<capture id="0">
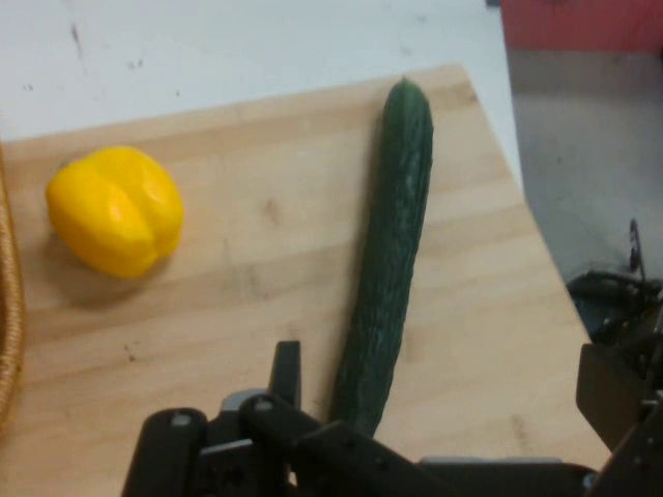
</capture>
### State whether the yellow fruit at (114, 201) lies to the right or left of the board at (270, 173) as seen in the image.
left

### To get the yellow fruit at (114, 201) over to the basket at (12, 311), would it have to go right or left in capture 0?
left

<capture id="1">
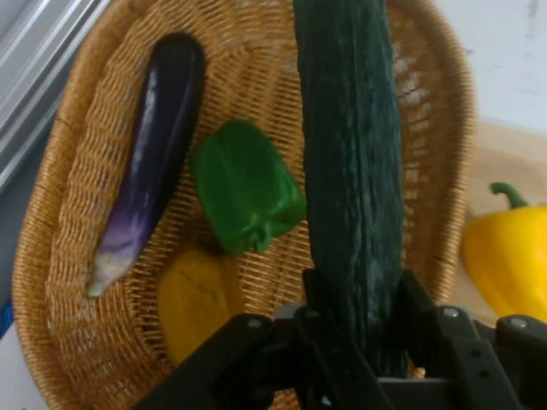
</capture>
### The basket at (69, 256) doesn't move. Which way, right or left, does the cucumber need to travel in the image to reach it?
left

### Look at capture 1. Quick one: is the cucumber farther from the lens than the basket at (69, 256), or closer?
closer

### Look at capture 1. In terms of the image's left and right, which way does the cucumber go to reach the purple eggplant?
left

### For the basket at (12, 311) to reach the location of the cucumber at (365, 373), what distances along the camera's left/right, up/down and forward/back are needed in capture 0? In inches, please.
right 7.6 / down 1.6 / forward 1.2

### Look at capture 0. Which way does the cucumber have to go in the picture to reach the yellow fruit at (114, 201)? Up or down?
up

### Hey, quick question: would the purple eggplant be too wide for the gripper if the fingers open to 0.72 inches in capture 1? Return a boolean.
True

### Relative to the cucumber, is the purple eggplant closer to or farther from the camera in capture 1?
farther

